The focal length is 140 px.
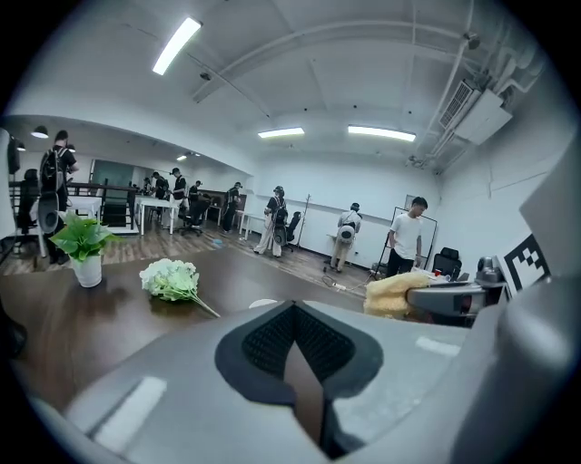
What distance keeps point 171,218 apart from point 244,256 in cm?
321.8

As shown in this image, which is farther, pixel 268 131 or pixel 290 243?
pixel 290 243

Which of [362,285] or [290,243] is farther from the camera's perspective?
[290,243]

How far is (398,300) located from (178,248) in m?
2.96

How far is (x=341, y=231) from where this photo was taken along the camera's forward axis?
247.6 centimetres

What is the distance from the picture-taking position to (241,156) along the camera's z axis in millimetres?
3737

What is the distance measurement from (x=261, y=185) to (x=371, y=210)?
3.34 metres

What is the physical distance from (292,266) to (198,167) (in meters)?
4.98

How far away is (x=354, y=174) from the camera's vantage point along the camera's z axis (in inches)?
127.44

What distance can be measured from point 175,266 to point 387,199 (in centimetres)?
391.0

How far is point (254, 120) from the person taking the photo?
2.86 meters

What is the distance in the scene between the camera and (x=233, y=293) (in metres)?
0.41

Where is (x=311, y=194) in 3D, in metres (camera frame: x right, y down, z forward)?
(0.549, -1.086, 3.697)

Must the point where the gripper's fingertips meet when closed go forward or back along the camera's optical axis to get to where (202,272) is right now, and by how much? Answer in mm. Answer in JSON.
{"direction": "forward", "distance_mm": 361}

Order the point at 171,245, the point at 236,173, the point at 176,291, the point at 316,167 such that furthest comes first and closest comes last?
the point at 236,173, the point at 316,167, the point at 171,245, the point at 176,291

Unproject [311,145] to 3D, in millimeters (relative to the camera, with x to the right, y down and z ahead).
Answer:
(555, -2475, 3443)

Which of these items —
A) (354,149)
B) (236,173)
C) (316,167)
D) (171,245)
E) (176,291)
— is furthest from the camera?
(236,173)

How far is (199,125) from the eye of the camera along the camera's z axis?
242.5 cm

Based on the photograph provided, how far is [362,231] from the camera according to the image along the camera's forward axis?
10.852 ft

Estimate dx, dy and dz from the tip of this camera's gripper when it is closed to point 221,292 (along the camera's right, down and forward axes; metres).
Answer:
(-0.233, 0.136, 0.284)

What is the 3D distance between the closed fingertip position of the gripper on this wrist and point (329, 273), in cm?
278.4

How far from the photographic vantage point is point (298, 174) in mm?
3804

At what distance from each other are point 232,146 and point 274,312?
4.50m

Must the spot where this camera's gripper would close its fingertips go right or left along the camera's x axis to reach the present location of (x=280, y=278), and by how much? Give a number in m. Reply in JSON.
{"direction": "left", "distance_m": 0.060}

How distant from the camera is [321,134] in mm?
2909

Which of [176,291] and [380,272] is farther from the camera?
[380,272]

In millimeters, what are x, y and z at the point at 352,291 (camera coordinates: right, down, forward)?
(1015, 972, 2093)
